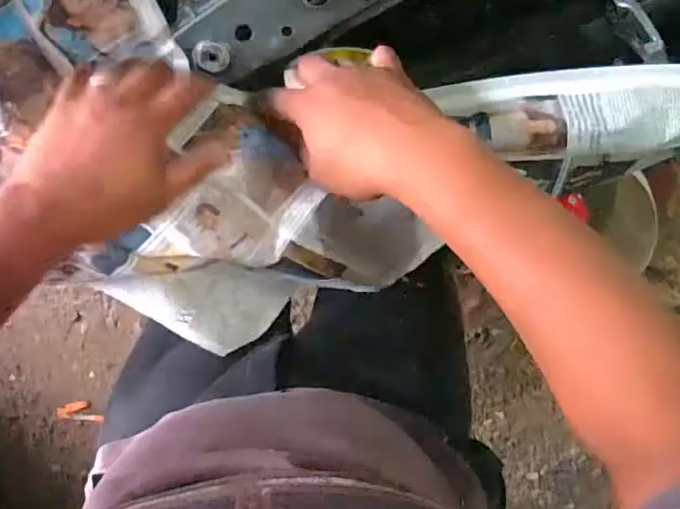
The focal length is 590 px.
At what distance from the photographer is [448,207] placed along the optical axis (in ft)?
1.138

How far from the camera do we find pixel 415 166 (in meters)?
0.357

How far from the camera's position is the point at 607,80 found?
46.2 centimetres

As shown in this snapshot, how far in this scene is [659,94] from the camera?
457 mm

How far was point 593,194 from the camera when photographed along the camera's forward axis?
3.347 feet

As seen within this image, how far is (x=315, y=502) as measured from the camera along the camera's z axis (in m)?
0.263

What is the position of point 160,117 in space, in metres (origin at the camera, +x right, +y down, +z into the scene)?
(-0.121, -0.097, 0.387)

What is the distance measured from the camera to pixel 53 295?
4.975ft

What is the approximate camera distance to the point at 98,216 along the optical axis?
0.347 metres

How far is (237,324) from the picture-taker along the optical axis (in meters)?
0.605

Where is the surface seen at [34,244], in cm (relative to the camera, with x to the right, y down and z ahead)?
(-18.1, -0.9, 31.8)

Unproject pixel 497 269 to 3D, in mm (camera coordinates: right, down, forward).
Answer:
(93, 7, 339)
